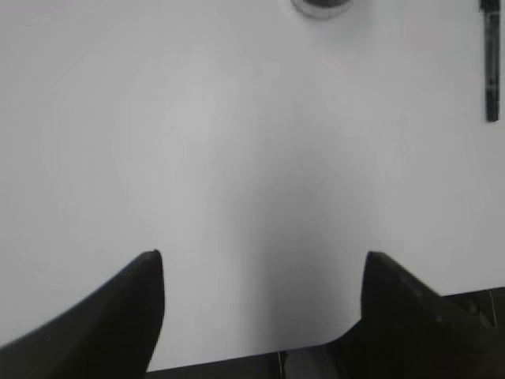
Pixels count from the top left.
Input: What translation, sideways and vertical only, points the jaws at the pen at 491,64? Measure in centimetres.
Output: right: 20 centimeters, then up: 4 centimeters
Input: how far in front of the tool tip is the pen at 491,64, along the approach
Measure in centimetres.
Output: 25 centimeters
